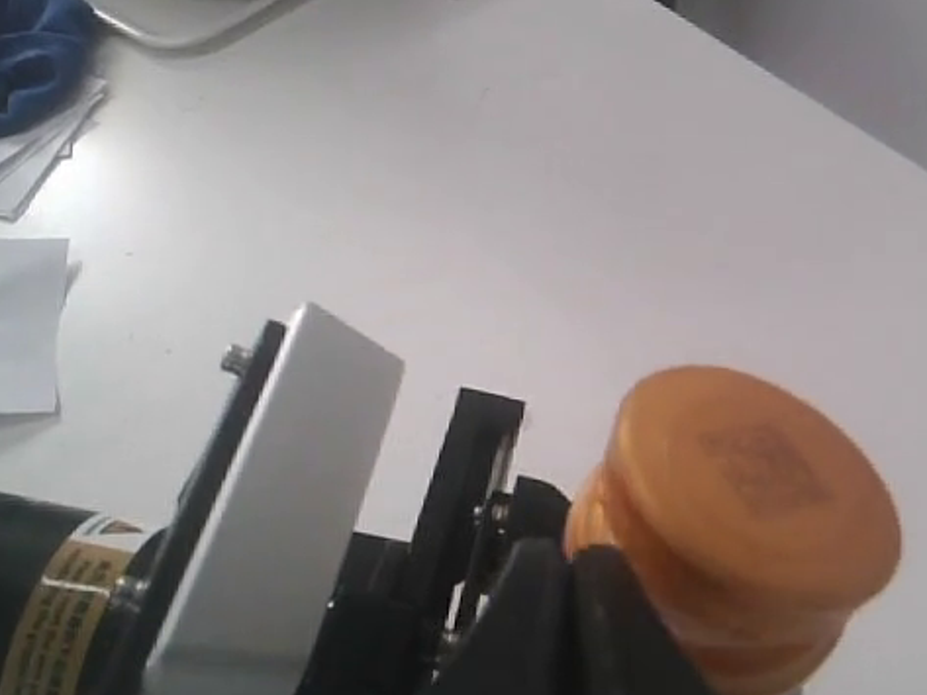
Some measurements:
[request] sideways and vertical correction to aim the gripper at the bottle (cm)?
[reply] right by 2.4 cm; up by 0.7 cm
